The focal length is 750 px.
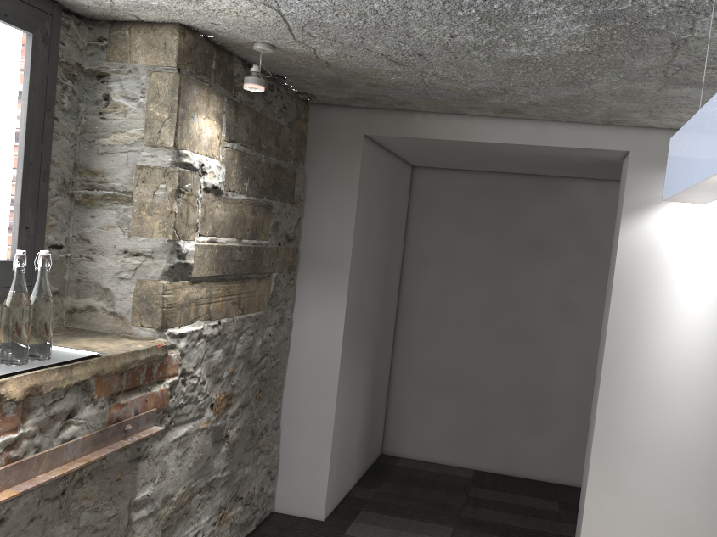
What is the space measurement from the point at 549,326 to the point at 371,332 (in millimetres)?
1259

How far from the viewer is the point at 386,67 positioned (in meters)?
2.88

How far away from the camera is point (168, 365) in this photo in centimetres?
266

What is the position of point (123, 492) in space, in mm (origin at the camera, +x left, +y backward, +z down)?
(772, -2490, 738)

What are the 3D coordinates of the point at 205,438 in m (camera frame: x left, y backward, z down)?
(0.61, -3.01, 0.68)

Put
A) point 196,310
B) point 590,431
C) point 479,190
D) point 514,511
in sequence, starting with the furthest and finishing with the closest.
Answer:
point 479,190 > point 514,511 > point 590,431 > point 196,310

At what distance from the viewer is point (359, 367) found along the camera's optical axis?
14.1 feet

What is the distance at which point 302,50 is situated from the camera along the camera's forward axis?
2761 mm

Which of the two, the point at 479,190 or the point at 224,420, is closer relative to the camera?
the point at 224,420

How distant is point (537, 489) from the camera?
4.76m

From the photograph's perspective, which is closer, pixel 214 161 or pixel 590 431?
pixel 214 161

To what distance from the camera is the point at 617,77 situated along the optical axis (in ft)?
8.59

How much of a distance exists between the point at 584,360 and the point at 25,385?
378cm

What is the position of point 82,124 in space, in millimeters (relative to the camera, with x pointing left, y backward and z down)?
(952, -2662, -498)

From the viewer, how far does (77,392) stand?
7.07 feet

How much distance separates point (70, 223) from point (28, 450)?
0.94 metres

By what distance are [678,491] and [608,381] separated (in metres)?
0.61

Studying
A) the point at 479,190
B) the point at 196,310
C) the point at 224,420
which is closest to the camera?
the point at 196,310

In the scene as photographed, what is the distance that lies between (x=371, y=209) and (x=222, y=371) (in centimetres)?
142

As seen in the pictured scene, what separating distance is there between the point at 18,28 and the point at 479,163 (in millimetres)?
2872

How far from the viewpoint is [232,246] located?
308 cm

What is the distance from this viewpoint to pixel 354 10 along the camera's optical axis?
7.22 ft

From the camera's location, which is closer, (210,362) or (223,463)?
(210,362)
